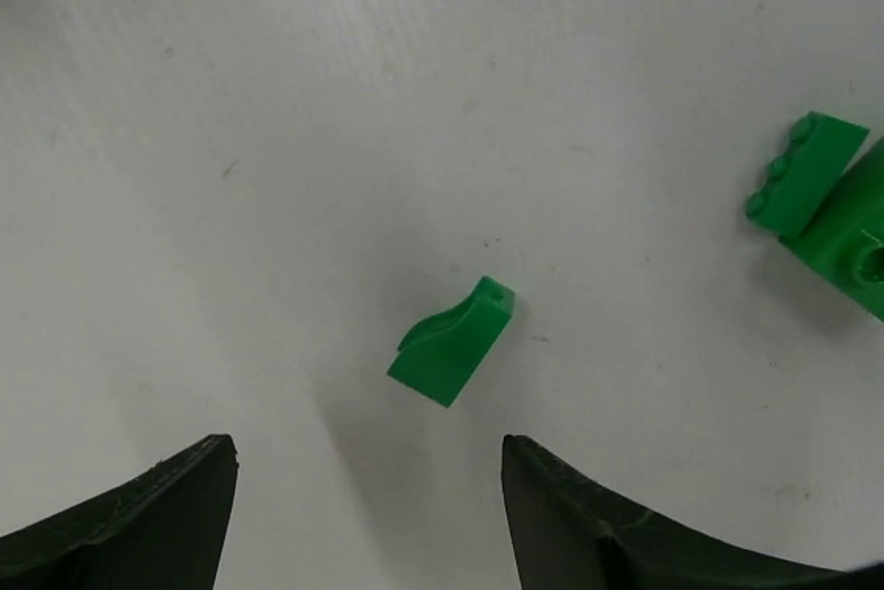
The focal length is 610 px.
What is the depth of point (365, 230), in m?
0.158
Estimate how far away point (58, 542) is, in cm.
8.3
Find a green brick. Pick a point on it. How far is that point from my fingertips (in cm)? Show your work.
Where the fingertips would meet: at (363, 449), depth ≈ 14.9 cm
Green brick: at (801, 177), depth ≈ 12.6 cm
Ahead = object depth - fingertip depth = 12.6 - 14.9 = -2.3 cm
Right of the fingertips ≈ 9.2 cm
Down from the fingertips ≈ -5.9 cm
Distance = √(ahead² + right² + down²) = √((-2.3)² + 9.2² + (-5.9)²) = 11.2 cm
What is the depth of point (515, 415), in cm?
17.6
